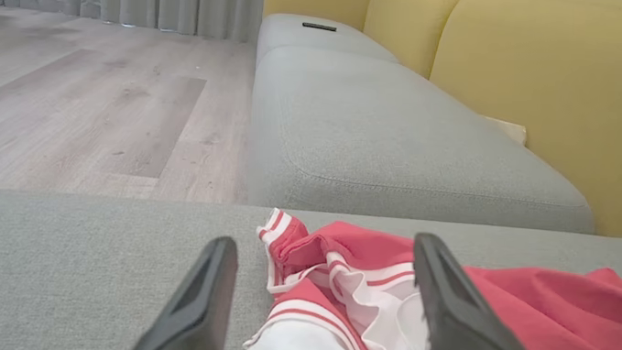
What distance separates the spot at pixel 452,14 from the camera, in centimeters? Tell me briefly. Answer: The spot at pixel 452,14 sits 156.6 centimeters from the camera.
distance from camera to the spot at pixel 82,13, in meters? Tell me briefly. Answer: The spot at pixel 82,13 has a depth from the camera of 3.456 meters.
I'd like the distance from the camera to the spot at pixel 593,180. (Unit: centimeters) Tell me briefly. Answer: The depth of the spot at pixel 593,180 is 80.6 centimeters.
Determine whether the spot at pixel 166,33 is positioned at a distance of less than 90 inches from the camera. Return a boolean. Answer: False
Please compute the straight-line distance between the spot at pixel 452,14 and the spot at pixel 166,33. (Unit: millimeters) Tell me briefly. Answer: Going straight from the spot at pixel 452,14 to the spot at pixel 166,33 covers 2455 millimeters.
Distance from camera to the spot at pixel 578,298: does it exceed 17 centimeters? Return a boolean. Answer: True
